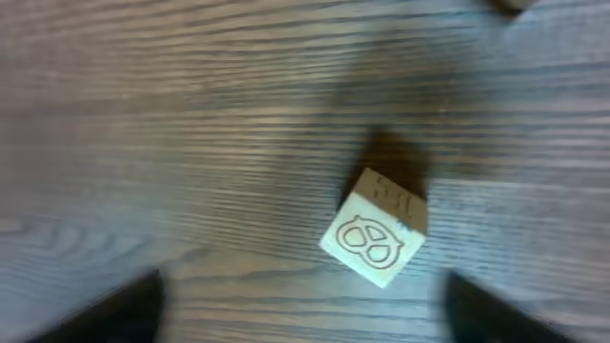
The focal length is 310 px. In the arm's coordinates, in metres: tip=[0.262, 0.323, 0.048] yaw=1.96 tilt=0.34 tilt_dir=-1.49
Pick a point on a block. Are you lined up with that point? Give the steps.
Block: pixel (374, 238)
Where the gripper would land: (324, 240)
Gap right in the image ≈ 0.019 m
Gap up in the image ≈ 0.004 m
Image right, in the arm's axes = (cos(yaw), sin(yaw)) = (cos(1.96), sin(1.96)) = (-0.379, 0.925)
Image up, in the arm's axes = (-sin(yaw), cos(yaw)) = (-0.925, -0.379)
Move = gap right * image right + gap up * image up = 0.019 * (-0.379, 0.925) + 0.004 * (-0.925, -0.379) = (-0.011, 0.016) m
Target = tip + move = (0.262, 0.323) + (-0.011, 0.016) = (0.251, 0.339) m
Distance to move = sqrt((-0.011)^2 + 0.016^2) = 0.019 m
Lined up (within 0.02 m)? 0.019 < 0.02, so yes
